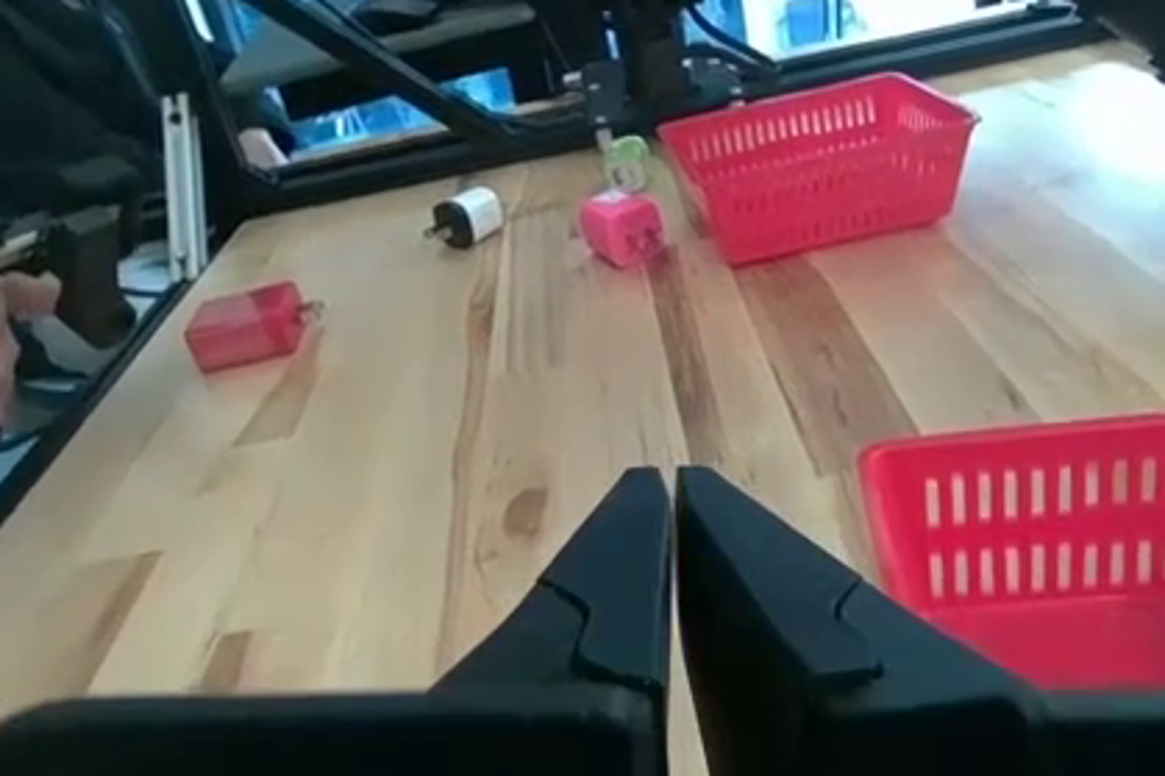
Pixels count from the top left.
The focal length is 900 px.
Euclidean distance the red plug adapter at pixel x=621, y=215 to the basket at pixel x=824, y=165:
4.5 inches.
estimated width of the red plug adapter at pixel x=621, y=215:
1.8 inches.
